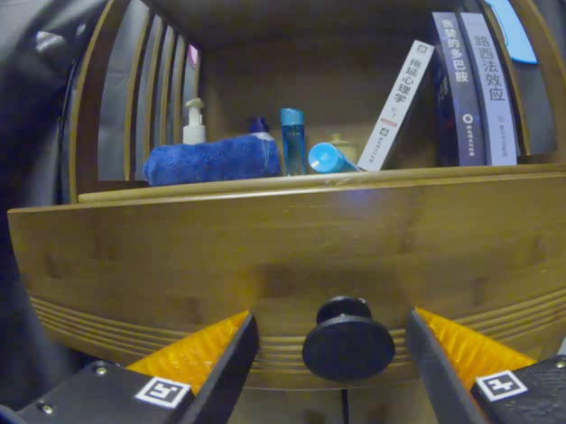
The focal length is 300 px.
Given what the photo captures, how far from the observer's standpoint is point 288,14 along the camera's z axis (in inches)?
17.59

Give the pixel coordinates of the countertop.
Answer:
(325, 180)

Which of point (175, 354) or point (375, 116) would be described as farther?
point (375, 116)

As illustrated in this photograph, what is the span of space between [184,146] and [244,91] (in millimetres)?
305

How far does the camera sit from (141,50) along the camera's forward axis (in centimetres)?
34.8

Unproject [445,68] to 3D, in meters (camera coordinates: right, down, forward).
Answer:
(0.207, -0.222, 0.305)

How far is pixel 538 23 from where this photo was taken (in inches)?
6.58

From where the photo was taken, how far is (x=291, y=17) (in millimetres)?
457

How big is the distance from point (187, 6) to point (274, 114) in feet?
1.031

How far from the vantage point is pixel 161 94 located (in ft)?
1.463

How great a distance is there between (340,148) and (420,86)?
0.556 feet

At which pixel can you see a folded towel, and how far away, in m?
(211, 160), 0.342 m

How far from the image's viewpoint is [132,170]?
0.371 m

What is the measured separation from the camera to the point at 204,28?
471 mm

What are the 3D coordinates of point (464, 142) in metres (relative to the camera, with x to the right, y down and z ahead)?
(0.221, -0.099, 0.307)

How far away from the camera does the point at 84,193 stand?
275 millimetres

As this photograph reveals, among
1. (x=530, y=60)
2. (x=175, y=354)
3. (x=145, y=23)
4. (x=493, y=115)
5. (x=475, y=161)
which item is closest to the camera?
(x=175, y=354)

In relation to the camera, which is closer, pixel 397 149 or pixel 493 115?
pixel 493 115

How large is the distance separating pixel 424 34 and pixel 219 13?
0.441m
